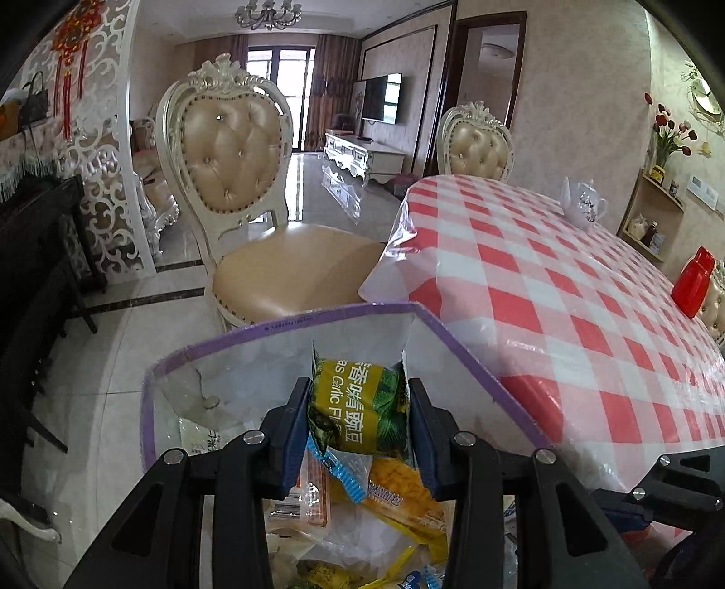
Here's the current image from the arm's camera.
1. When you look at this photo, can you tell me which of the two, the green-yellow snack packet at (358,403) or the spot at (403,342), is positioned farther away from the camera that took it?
The spot at (403,342).
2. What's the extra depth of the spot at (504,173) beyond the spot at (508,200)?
Approximately 62.7 cm.
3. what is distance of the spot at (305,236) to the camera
Approximately 86.3 cm.
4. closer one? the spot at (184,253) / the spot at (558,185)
The spot at (558,185).
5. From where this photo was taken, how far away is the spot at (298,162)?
Approximately 389.4 cm.
